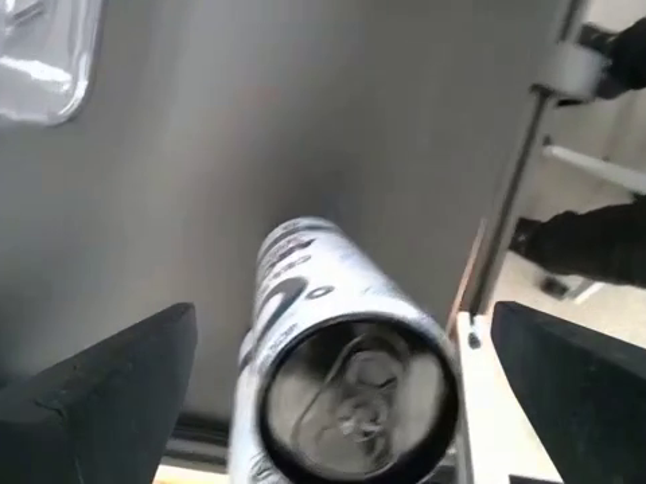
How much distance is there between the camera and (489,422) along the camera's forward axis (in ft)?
0.795

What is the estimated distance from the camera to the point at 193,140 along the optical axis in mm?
235

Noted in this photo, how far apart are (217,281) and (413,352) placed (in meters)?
0.169

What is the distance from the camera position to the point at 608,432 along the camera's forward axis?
0.234 ft

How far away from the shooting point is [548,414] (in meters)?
0.086

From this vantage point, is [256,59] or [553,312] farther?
[553,312]

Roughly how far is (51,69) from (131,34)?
0.146 feet

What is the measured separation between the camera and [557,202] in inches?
49.03

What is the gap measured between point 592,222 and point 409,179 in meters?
0.673

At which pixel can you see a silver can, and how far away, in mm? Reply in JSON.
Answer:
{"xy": [349, 370], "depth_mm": 105}

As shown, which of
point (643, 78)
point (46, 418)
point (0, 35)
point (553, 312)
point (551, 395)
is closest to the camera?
point (46, 418)

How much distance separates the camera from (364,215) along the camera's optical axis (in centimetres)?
25.7

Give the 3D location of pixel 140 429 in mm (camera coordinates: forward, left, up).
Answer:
(80, 35, -36)

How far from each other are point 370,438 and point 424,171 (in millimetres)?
178

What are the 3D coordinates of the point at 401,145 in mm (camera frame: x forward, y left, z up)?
(251, -44, 55)

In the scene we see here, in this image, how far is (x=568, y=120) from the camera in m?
1.199

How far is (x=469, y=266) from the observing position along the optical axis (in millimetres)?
272

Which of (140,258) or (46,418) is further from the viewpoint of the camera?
(140,258)
